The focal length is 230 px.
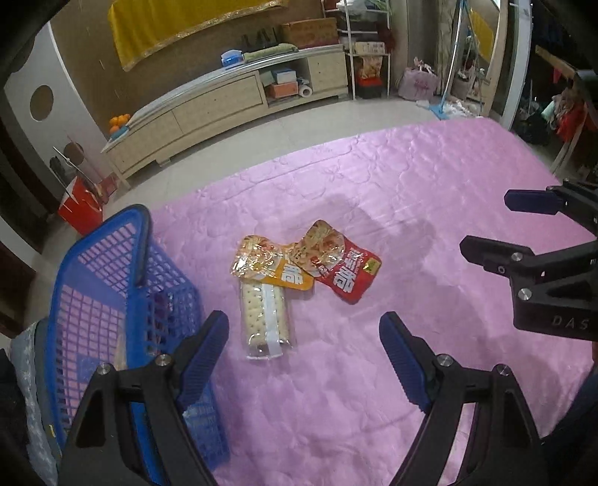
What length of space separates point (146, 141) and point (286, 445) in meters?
1.588

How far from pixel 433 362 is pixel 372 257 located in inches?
7.13

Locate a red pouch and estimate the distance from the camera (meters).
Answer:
(342, 265), 0.243 meters

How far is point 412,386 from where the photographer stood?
0.067 metres

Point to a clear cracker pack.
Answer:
(264, 318)

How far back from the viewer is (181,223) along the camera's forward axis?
32.4 centimetres

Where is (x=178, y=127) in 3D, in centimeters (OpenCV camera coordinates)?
(-76.1, -75.5, 110.8)

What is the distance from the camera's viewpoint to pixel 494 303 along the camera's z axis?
0.188m

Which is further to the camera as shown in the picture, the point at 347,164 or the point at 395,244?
the point at 347,164

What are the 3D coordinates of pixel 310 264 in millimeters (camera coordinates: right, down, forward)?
(8, 15, 247)

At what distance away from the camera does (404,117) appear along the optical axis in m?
1.150

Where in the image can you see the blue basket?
[97,268]

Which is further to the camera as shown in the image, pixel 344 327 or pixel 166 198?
pixel 166 198

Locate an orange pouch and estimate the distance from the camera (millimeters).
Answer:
(267, 267), 241 millimeters

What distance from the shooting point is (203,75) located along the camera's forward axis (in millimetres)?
1081

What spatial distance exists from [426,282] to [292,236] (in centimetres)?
16.4

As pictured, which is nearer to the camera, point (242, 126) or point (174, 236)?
point (174, 236)

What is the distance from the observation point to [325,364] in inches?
7.73

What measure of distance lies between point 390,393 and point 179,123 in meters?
1.536

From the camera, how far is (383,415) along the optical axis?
0.526ft

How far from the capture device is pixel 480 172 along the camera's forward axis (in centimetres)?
28.7
